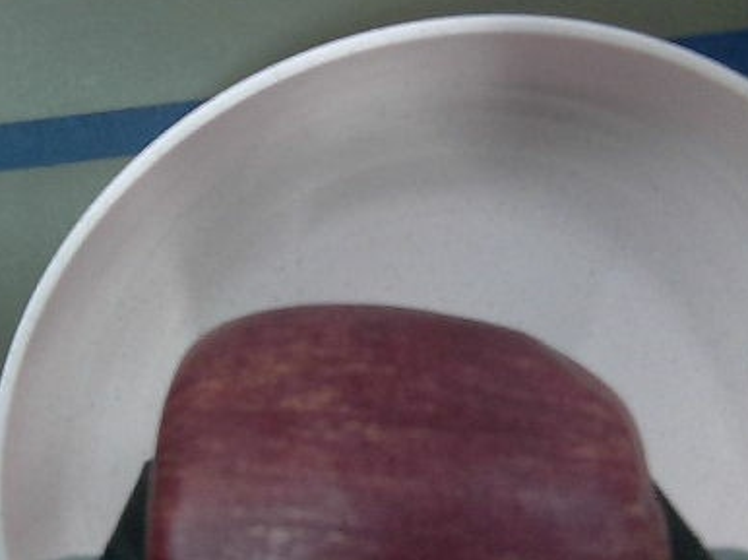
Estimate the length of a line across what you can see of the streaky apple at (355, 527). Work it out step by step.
Real span ~ 6.6 cm
Edge pixels: (148, 527), (665, 527)
Span in pixels = 665 - 148 = 517 px
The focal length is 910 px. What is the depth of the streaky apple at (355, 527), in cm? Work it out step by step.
Distance = focal length * real span / span in pixels = 910 * 6.6 / 517 = 11.6 cm
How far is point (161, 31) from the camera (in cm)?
18.8
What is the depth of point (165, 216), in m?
0.180
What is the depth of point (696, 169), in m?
0.185
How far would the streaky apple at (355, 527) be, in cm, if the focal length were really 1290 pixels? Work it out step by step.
Distance = focal length * real span / span in pixels = 1290 * 6.6 / 517 = 16.5 cm
